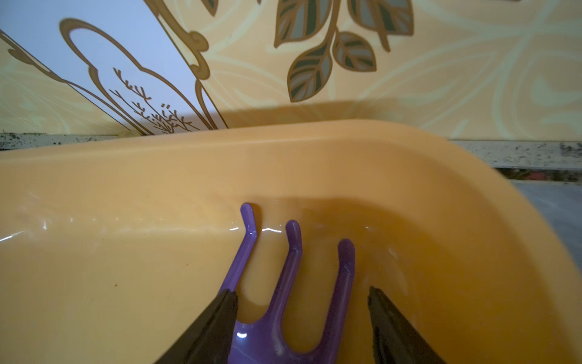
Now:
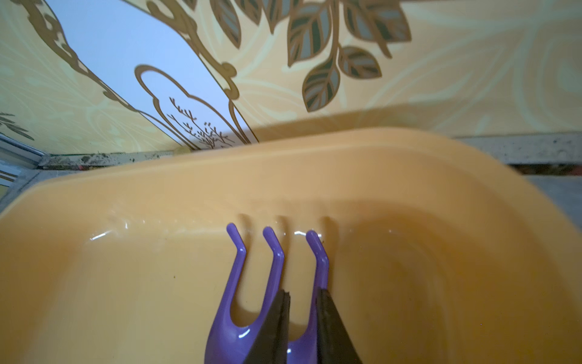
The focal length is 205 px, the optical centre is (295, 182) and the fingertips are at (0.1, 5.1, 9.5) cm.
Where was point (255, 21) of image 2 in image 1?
out of view
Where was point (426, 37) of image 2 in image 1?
[428, 33]
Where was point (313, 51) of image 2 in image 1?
[306, 32]
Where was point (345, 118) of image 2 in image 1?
[331, 111]
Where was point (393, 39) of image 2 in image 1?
[394, 31]
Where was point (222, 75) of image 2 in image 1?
[188, 47]
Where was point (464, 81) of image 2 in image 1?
[453, 85]
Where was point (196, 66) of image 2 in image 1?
[153, 31]
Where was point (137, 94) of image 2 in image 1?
[64, 59]
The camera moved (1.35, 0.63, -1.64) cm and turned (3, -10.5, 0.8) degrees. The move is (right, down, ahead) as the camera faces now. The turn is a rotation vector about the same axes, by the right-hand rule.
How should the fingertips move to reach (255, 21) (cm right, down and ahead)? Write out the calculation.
Same point in image 1: out of view, so can't triangulate
Estimated depth ≈ 11.7 cm
Right of the camera ≈ -2.3 cm
Down from the camera ≈ -8.6 cm
Offset = (right, down, depth) - fingertips = (-2.3, -8.6, 11.7) - (0.1, 5.1, 9.5) = (-2.4, -13.7, 2.2) cm
Between the fingers? no
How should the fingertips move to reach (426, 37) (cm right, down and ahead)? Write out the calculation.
Same point in image 1: (428, 33)
Lens distortion: small
Corrected for the turn = (428, 33) rotated by (-3, 10.5, -0.8) degrees = (480, 26)
Disparity in x = 480 - 426 = 54 px
Pixels from centre = 480 - 295 = 185 px
Depth = (focal length × move right - pixels from centre × move ahead) / disparity = (205 × 1.35 - 185 × (-1.64)) / 54 = (276.75 - (-303.4)) / 54 = 580.15 / 54 = 10.7 cm
Right of the camera ≈ 6.9 cm
Down from the camera ≈ -7.1 cm
Offset = (right, down, depth) - fingertips = (6.9, -7.1, 10.7) - (0.1, 5.1, 9.5) = (6.8, -12.2, 1.2) cm
Between the fingers? no
